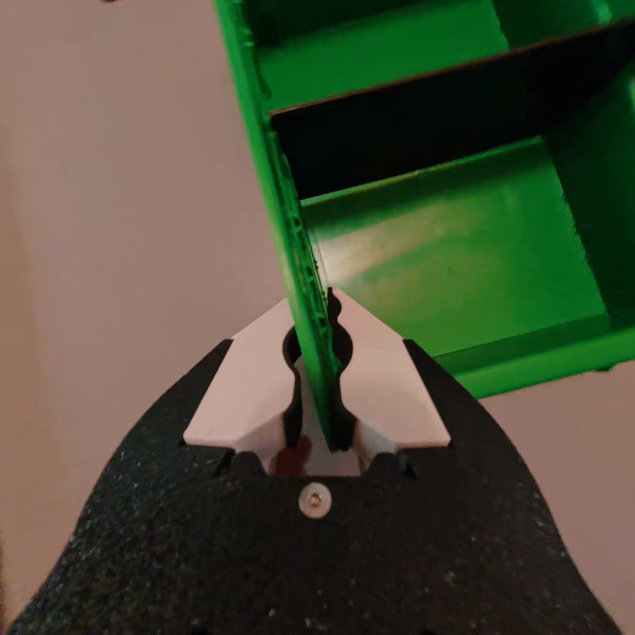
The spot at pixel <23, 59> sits 0.219 m from the camera.
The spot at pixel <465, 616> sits 0.038 m from the camera.
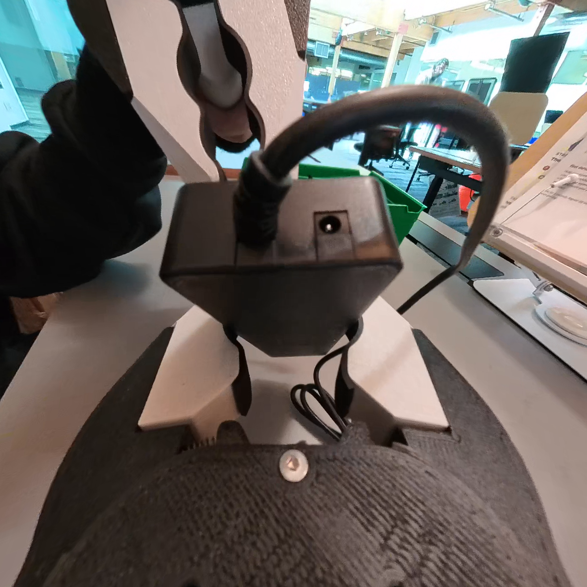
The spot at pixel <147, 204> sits 0.258 m from the camera.
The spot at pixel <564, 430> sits 0.235 m from the camera.
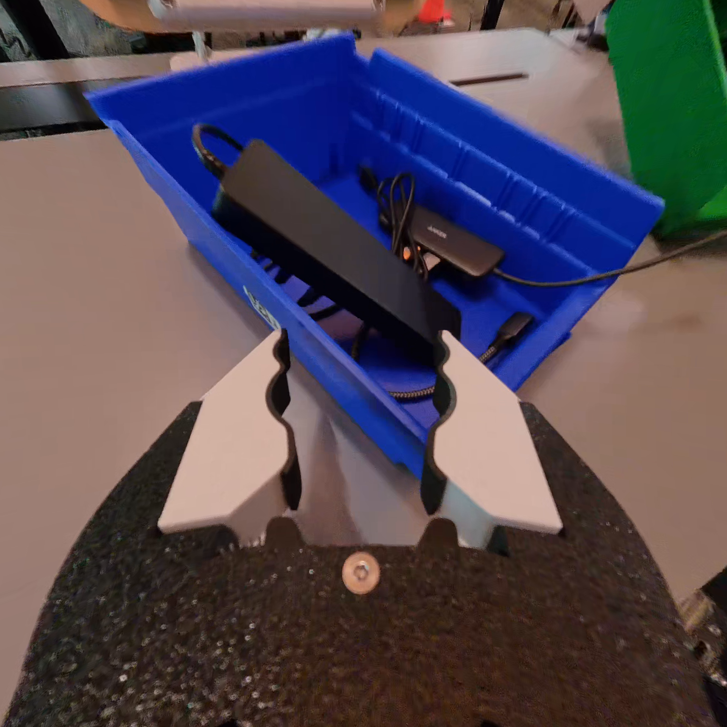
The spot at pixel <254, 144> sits 0.155 m from the camera.
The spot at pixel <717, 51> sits 0.250 m from the camera.
